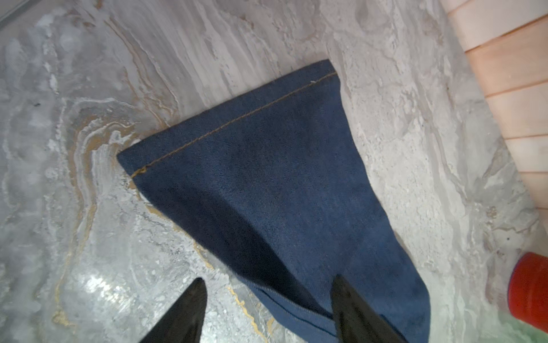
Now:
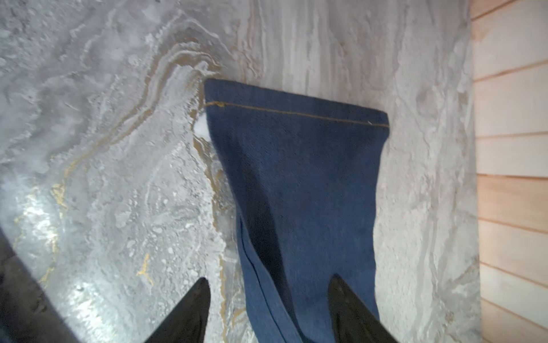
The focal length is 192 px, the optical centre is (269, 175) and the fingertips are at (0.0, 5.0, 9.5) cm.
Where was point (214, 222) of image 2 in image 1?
[207, 263]
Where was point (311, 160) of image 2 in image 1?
[268, 157]
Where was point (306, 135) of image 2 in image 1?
[251, 136]
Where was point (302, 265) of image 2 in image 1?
[307, 256]
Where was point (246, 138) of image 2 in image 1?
[193, 176]
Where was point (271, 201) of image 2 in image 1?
[249, 217]
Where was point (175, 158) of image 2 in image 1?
[140, 233]
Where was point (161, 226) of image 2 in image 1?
[162, 293]
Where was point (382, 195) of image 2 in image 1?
[363, 142]
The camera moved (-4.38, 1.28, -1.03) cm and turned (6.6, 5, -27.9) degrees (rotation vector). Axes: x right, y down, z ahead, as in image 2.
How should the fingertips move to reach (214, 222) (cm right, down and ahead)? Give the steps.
In image 1: (207, 263)
Lens distortion: small
Without the rotation = (207, 263) rotated by (-6.6, -5, 27.9) degrees = (141, 247)
Disparity in x = 141 - 214 = -73 px
Pixels from centre = 141 - 269 = -128 px
Depth = (focal length · move right - pixels from centre · move ahead) / disparity = (192 · (-4.38) - (-128) · (-1.03)) / (-73) = (-840.96 - 131.84) / (-73) = -972.8 / (-73) = 13.3 cm
Right of the camera ≈ -3.8 cm
Down from the camera ≈ 3.0 cm
Offset = (right, down, depth) - fingertips = (-3.8, 3.0, 13.3) - (0.0, 5.0, 9.5) = (-3.8, -2.0, 3.8) cm
Would the fingertips close on that exact spot? no
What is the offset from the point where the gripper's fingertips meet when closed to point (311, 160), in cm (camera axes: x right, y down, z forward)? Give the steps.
In image 1: (268, 157)
Lens distortion: small
Without the rotation = (268, 157) rotated by (-6.6, -5, 27.9) degrees = (255, 176)
Disparity in x = 255 - 311 = -56 px
Pixels from centre = 255 - 269 = -14 px
Depth = (focal length · move right - pixels from centre · move ahead) / disparity = (192 · (-4.38) - (-14) · (-1.03)) / (-56) = (-840.96 - 14.42) / (-56) = -855.38 / (-56) = 15.3 cm
Right of the camera = (x - centre x) · depth / focal length = (311 - 269) · 15.3 / 192 = 3.3 cm
Down from the camera = (y - centre y) · depth / focal length = (160 - 175) · 15.3 / 192 = -1.2 cm
Offset = (right, down, depth) - fingertips = (3.3, -1.2, 15.3) - (0.0, 5.0, 9.5) = (3.3, -6.2, 5.8) cm
Would the fingertips close on that exact spot? no
